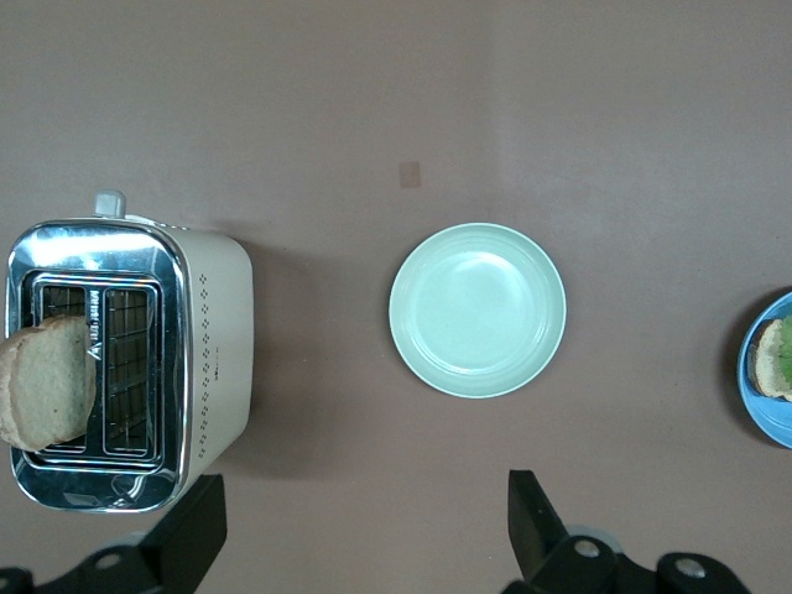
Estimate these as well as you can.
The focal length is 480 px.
### Is the mint plate seen at (479, 311) rightward of where the gripper currently is? True or false?
true

### Report fingertip-to-toaster seen at (212, 348) range. (in metres) Round it.
0.32

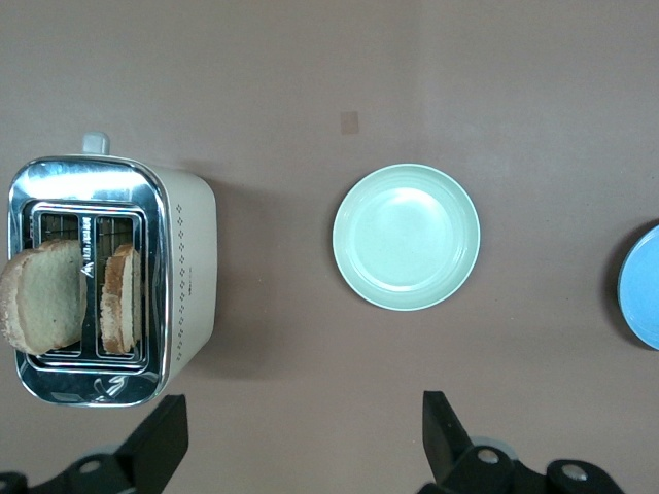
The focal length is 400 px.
### Is the cream toaster seen at (184, 267) rightward of where the gripper currently is? True or false?
false

### Report fingertip-to-mint-green plate seen at (406, 237) range. (in metres) Round it.
0.41

